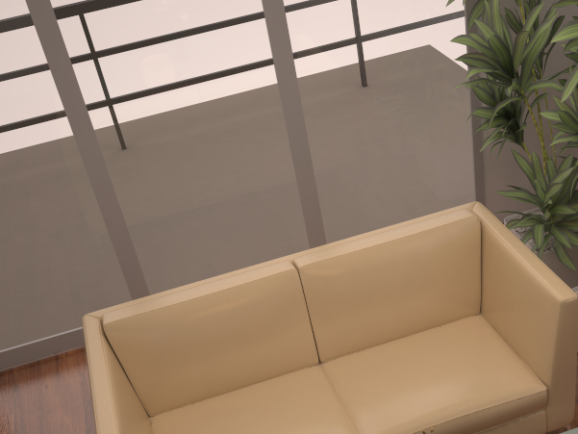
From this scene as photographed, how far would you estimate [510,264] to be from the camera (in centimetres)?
336

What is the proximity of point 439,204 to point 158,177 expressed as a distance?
161cm

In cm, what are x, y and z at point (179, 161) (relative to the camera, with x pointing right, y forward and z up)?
(-55, 442, 27)

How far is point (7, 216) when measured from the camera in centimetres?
432

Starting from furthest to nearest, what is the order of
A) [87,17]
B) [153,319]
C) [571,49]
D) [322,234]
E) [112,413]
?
[322,234], [87,17], [571,49], [153,319], [112,413]

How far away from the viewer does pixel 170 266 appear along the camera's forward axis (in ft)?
15.3

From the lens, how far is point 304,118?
4.50 m

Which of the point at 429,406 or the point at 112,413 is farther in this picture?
the point at 429,406

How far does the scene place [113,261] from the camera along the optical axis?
4.56 meters

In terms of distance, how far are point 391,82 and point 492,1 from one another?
0.94 meters

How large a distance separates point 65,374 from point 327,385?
173cm

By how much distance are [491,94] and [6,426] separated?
2873 mm

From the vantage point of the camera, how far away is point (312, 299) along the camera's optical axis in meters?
3.49

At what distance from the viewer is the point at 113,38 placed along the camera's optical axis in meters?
4.10

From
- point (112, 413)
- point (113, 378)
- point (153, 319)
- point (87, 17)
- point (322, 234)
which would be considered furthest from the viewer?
point (322, 234)

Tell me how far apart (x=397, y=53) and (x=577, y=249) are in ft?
4.43

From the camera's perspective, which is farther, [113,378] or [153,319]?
[153,319]

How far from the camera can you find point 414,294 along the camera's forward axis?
3.56 metres

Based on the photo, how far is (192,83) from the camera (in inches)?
168

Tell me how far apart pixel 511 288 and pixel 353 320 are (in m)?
0.66

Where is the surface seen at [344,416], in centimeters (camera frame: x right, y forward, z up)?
(22, 326, -78)

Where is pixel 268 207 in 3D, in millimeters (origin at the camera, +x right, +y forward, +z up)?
(-107, 4655, 48)

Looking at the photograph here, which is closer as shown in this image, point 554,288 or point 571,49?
point 554,288
